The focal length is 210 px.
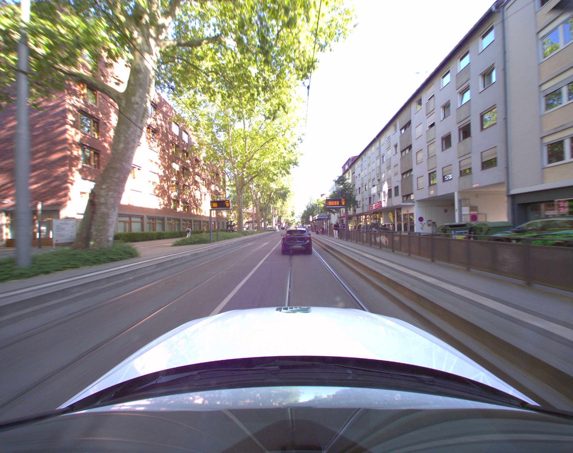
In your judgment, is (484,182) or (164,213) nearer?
(484,182)

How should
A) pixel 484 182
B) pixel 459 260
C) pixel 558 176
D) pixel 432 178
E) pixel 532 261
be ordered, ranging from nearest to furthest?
1. pixel 532 261
2. pixel 459 260
3. pixel 558 176
4. pixel 484 182
5. pixel 432 178

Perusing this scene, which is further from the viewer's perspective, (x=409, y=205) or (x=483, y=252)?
(x=409, y=205)

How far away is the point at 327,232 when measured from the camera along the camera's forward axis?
29.1 metres

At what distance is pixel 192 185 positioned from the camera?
41.0 metres

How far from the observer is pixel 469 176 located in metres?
16.5

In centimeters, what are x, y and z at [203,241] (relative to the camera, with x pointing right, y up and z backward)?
(-735, -135, -1817)

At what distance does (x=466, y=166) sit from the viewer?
16825mm

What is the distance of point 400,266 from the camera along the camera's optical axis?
20.3 ft

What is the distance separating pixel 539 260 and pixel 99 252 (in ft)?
41.2

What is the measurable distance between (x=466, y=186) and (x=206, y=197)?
44731 mm

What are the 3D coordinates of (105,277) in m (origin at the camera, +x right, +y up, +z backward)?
(-4.89, -1.36, -5.66)

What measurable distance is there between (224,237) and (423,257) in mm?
18985

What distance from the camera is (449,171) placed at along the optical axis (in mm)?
18646

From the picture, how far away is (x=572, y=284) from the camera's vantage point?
3541 mm

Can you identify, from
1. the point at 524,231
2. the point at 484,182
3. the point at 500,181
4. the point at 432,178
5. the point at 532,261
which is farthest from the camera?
the point at 432,178

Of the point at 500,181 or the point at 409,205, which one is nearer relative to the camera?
the point at 500,181

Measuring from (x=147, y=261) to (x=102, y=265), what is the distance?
1355 millimetres

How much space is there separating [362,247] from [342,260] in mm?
3335

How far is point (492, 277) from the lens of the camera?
191 inches

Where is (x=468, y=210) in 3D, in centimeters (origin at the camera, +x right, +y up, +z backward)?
(1457, 119, -1753)

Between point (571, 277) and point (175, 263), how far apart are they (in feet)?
35.0

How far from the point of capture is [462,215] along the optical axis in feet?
57.7
